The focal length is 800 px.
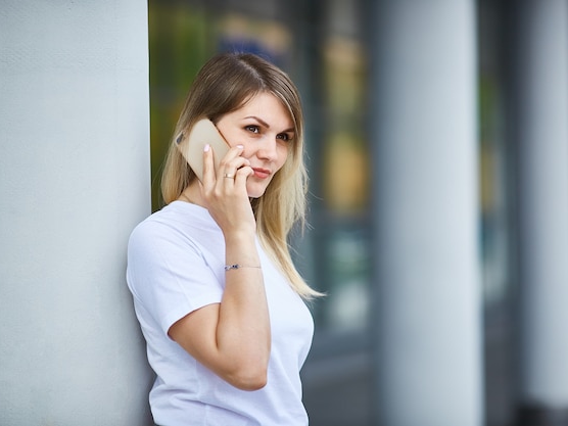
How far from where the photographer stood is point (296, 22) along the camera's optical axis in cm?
1089

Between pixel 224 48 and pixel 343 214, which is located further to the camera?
pixel 343 214

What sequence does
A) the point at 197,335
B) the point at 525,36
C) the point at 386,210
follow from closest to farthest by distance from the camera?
the point at 197,335 → the point at 386,210 → the point at 525,36

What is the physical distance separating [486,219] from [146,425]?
13.6 metres

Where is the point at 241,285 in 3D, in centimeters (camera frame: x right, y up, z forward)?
(-11, -19, 203)

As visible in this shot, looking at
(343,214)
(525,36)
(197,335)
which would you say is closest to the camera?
(197,335)

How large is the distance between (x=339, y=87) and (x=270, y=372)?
9700 millimetres

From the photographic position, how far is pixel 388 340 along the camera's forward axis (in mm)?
5344

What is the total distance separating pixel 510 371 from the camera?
10000 millimetres

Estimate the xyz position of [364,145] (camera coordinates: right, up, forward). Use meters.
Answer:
(1.24, 1.04, 12.26)

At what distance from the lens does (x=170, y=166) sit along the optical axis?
2.50 metres

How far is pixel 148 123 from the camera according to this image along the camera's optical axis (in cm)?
247

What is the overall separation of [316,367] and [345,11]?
205 inches

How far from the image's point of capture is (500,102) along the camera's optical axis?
52.0 feet

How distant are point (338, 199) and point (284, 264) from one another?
8857mm

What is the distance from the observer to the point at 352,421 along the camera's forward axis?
7.48 metres

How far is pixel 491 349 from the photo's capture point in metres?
11.9

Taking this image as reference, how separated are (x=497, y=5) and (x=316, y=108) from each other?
233 inches

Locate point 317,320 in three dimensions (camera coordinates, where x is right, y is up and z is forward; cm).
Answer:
(46, -148, 1098)

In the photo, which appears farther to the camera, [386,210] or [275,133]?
[386,210]

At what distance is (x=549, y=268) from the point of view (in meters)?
7.95

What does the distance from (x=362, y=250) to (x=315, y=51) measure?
3.05m
